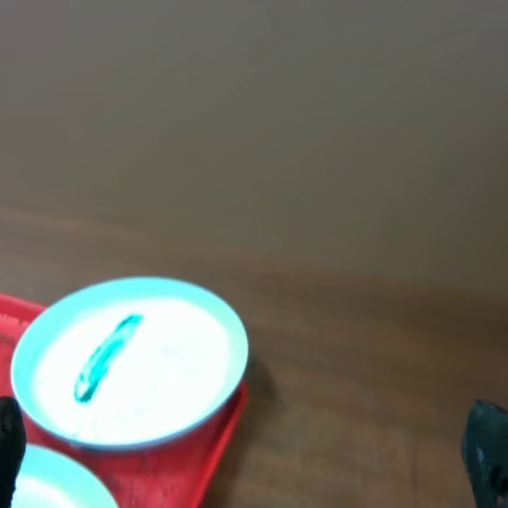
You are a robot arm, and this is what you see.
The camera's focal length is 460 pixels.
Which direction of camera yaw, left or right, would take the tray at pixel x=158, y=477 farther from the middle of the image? right
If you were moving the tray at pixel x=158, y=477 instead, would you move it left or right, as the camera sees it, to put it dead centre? right
